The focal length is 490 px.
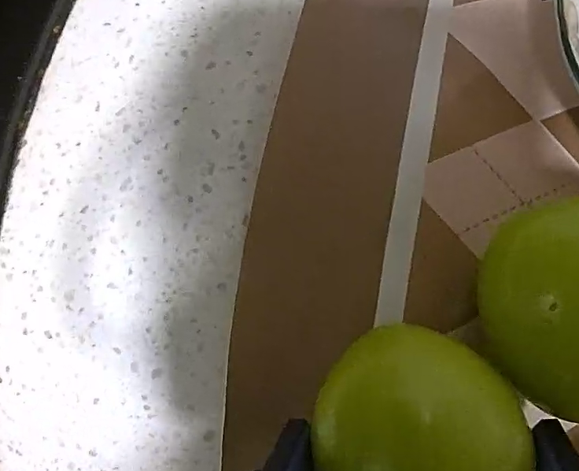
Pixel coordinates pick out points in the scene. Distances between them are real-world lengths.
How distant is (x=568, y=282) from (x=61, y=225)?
14.7cm

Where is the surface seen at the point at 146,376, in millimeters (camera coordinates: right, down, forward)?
(-45, 40, 139)

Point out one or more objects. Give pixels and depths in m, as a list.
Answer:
- green apple [422, 445]: 0.088 m
- speckled desk [127, 122]: 0.150 m
- checked mat [481, 130]: 0.142 m

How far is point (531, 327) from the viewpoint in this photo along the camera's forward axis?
0.10m

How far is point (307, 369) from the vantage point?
0.14 metres

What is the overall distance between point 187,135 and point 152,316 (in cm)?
5.5

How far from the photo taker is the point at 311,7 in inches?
5.90

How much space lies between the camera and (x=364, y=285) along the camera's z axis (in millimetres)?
138

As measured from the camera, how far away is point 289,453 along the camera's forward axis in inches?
3.85

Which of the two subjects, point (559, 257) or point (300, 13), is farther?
point (300, 13)

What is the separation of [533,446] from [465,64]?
0.12 m

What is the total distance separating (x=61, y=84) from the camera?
0.503 feet

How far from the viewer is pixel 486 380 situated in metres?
0.10

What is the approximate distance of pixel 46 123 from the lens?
0.15 meters

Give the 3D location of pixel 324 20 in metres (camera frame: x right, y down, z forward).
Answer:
(0.008, -0.071, 0.149)

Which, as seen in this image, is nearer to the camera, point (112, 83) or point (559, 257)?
point (559, 257)

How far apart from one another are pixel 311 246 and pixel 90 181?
76 millimetres
